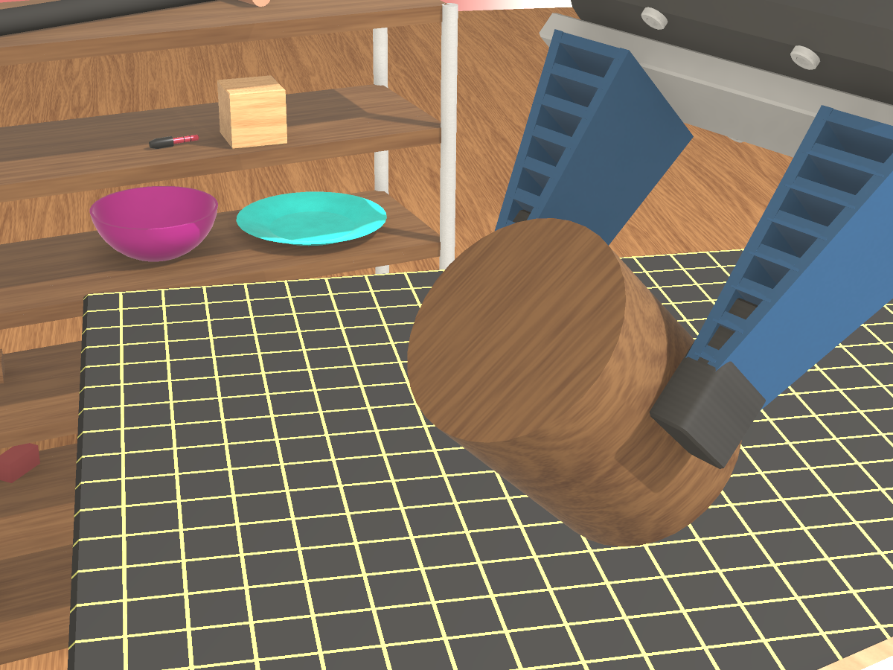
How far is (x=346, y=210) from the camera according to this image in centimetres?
180.4

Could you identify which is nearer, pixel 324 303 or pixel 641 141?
pixel 641 141

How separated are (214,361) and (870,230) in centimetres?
33.9

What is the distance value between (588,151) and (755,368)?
57 mm

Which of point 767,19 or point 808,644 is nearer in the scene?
point 767,19

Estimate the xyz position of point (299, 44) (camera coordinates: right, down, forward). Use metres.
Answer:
(-0.424, -0.838, 4.304)

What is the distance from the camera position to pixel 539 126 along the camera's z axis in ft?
0.943

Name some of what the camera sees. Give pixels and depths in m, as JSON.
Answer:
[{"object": "cylinder", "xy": [561, 380], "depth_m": 0.241}]

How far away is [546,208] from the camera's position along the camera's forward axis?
280mm

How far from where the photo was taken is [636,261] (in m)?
0.636

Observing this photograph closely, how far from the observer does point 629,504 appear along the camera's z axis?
0.862 ft

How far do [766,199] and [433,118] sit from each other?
159.8 centimetres

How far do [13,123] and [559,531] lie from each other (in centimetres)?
336.7

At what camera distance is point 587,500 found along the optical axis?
0.260 metres

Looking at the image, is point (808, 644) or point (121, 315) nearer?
point (808, 644)

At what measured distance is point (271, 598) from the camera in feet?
1.348

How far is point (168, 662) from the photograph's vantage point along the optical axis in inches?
15.15

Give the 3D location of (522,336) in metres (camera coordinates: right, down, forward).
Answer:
(0.013, 0.000, 0.249)
